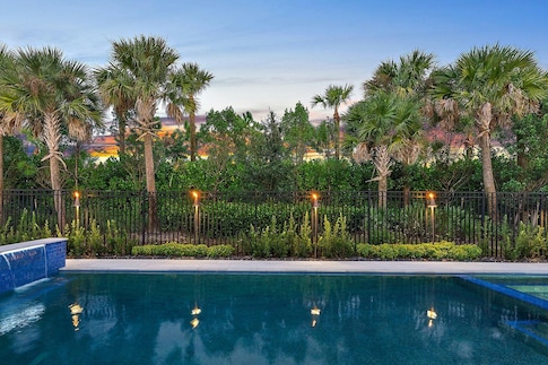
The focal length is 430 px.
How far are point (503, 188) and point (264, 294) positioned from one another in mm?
15293

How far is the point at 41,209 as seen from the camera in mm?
16929

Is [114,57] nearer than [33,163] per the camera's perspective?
Yes

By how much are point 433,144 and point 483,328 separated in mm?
16705

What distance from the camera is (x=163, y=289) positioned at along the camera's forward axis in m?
8.33

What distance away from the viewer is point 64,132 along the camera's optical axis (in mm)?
19958

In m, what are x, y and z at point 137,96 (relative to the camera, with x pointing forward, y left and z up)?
(16.93, 5.49, 3.44)

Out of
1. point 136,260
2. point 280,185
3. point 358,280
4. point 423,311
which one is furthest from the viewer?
point 280,185

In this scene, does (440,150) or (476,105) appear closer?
(476,105)

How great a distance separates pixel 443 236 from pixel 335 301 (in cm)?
716

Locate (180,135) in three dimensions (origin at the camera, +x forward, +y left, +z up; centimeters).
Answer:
(2696, 599, 301)

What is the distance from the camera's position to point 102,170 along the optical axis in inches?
877

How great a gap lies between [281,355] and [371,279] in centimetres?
486

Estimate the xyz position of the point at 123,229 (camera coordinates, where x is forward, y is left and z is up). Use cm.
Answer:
(1334, 482, -152)

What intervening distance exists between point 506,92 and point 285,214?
9.14 m

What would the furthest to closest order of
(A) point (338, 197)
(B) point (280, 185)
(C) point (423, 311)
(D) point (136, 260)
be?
1. (B) point (280, 185)
2. (A) point (338, 197)
3. (D) point (136, 260)
4. (C) point (423, 311)

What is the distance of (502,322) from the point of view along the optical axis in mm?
6464

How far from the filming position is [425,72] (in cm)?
2156

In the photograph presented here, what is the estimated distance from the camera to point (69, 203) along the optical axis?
642 inches

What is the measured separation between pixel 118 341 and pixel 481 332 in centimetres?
496

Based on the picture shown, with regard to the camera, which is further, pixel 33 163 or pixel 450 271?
pixel 33 163

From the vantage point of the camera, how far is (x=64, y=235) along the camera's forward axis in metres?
12.3

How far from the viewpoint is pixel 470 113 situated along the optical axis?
56.3 feet
